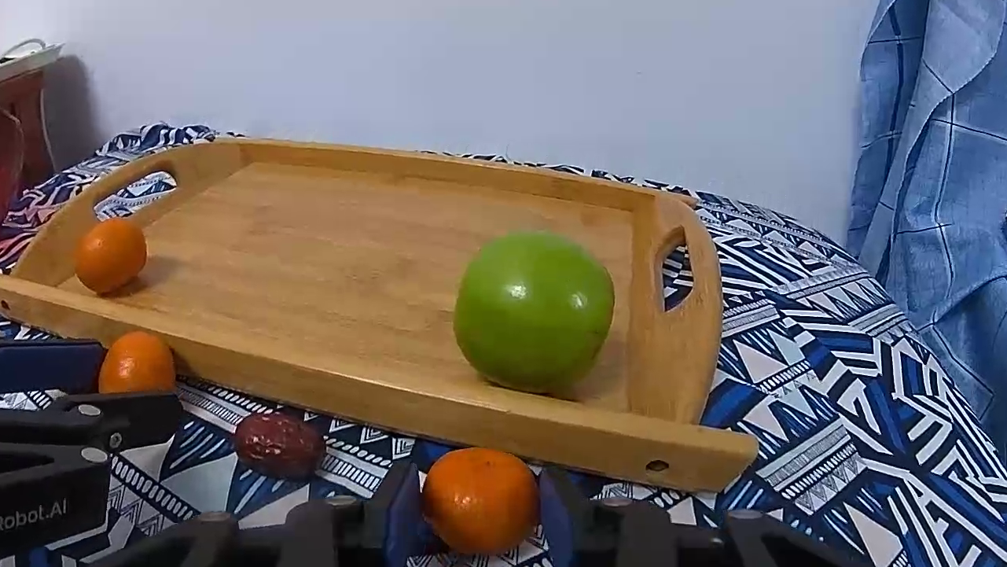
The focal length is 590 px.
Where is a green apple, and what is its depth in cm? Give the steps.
Location: (531, 311)
Edge pixels: (457, 292), (609, 330)
Apparent span = sqrt((609 - 457)**2 + (330 - 292)**2) = 157 px
Physical span ~ 5.4 cm
Depth = focal length * physical span / apparent span = 590 * 5.4 / 157 = 20.3 cm
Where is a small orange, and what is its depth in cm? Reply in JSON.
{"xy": [109, 254], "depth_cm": 24.3}
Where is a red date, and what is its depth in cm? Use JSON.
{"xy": [278, 447], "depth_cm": 18.1}
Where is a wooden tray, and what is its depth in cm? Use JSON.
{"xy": [341, 272], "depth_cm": 29.1}
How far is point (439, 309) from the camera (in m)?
0.268
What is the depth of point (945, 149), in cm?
37.4
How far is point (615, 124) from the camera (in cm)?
55.1
